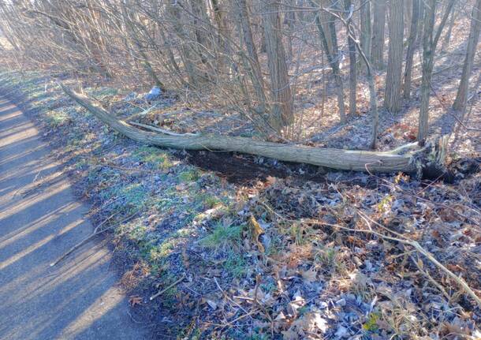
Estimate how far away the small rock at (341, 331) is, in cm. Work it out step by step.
Edge pixels: (334, 333), (348, 333)
True size ≈ 12.6 cm
Size in pixels = 348 − 334 = 14 px
Focal length ≈ 330 px
Depth = focal length × true size / size in pixels = 330 × 12.6 / 14 = 297.0 cm
